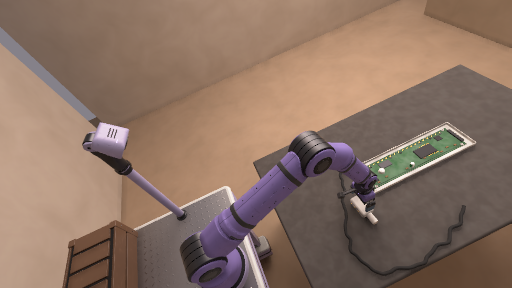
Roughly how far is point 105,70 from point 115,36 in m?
0.43

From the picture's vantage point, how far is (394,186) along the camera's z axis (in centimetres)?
117.7

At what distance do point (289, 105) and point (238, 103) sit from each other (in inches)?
26.05

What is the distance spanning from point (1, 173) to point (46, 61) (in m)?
1.67

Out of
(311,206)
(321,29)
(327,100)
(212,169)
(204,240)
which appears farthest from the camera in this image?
(321,29)

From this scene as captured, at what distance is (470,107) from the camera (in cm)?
134.2

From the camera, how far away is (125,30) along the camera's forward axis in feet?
8.58

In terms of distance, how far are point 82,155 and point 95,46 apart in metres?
1.24

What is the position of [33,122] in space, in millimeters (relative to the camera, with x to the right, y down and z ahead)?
(-1732, -167, 1865)

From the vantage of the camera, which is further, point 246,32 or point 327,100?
point 246,32

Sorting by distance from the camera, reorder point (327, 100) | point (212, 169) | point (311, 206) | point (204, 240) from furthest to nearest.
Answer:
point (327, 100) → point (212, 169) → point (311, 206) → point (204, 240)

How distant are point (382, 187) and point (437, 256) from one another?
340 mm

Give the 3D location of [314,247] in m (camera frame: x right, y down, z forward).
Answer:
(0.268, 0.474, 1.096)

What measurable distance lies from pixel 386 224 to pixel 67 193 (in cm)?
220.8

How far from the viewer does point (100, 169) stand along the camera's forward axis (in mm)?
2406

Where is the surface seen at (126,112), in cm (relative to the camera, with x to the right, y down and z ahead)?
(-176.1, -42.8, 325.7)

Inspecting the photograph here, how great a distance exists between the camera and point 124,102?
3153 millimetres

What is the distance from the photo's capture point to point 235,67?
337.5 centimetres

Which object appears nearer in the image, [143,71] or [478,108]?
[478,108]

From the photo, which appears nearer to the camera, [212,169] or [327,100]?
[212,169]

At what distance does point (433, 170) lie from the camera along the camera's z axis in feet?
3.86

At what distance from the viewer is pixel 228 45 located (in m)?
3.13

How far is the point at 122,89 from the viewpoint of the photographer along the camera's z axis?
303.1cm
